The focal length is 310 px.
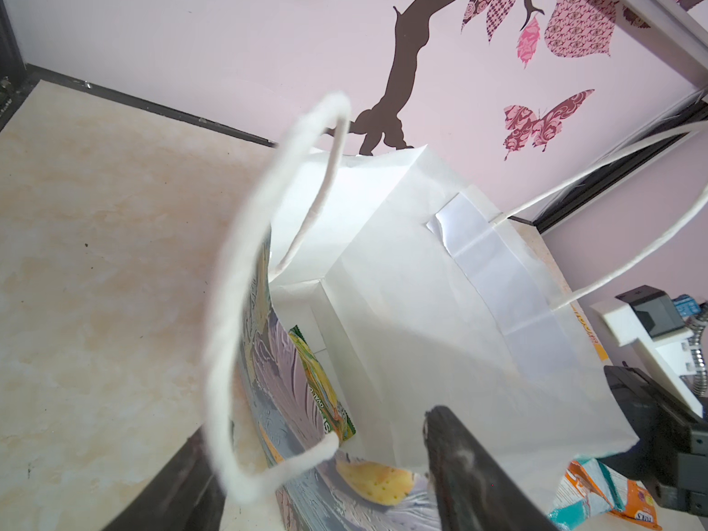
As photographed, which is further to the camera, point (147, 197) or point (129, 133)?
point (129, 133)

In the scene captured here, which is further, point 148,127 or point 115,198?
point 148,127

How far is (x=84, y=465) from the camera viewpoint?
0.811 feet

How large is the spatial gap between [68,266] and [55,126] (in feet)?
0.679

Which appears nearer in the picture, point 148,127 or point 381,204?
point 381,204

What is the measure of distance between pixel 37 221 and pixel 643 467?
24.59 inches

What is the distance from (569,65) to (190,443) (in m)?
0.790

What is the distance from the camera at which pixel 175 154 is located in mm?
441

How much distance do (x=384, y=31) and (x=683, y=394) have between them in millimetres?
539

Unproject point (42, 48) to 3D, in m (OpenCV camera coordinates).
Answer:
(-0.459, -0.298, 0.397)

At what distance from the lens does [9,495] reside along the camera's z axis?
0.219 m

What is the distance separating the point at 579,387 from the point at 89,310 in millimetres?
428

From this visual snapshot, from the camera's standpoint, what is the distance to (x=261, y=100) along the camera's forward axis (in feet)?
1.722

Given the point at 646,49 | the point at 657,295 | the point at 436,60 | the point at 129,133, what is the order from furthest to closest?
the point at 646,49, the point at 436,60, the point at 129,133, the point at 657,295

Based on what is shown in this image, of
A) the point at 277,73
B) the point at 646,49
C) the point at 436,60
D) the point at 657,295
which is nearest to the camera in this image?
the point at 657,295

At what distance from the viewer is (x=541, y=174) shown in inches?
32.42

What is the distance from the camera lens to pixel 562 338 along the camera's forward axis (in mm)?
210

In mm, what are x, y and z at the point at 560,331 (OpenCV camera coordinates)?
(132, 39, 211)

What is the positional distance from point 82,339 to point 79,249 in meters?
0.101

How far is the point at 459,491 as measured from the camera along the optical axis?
0.255 feet

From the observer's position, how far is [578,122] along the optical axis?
713 mm

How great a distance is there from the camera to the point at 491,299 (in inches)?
9.64

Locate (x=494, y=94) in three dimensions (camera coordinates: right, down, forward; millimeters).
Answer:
(274, -316, 616)
